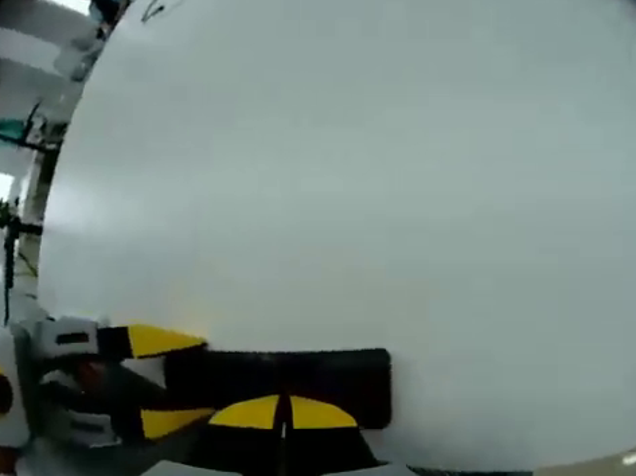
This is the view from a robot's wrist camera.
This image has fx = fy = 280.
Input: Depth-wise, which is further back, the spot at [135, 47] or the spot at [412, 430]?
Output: spot at [135, 47]
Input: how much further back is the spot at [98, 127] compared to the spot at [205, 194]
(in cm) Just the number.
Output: 18
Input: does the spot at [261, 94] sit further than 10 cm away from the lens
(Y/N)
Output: Y
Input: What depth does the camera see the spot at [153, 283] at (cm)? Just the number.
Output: 21
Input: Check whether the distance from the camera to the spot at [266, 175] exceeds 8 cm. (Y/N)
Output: Y
